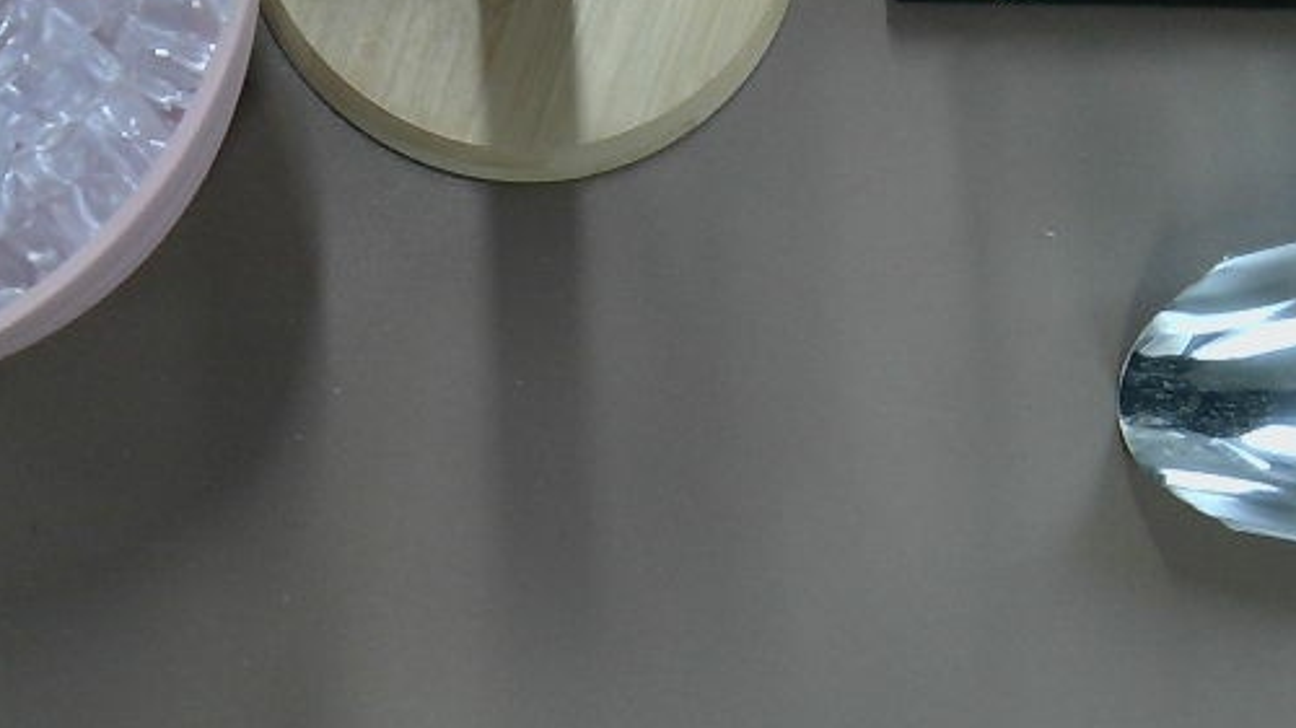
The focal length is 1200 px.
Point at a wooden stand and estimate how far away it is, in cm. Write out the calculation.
Location: (517, 32)
Endpoints: (276, 32), (773, 32)
Apparent span = 773 - 276 = 497 px
Physical span ≈ 13.2 cm
Distance = focal length * physical span / apparent span = 1200 * 13.2 / 497 = 31.9 cm
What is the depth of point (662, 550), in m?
0.320
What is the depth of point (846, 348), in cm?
32.4
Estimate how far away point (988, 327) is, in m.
0.326
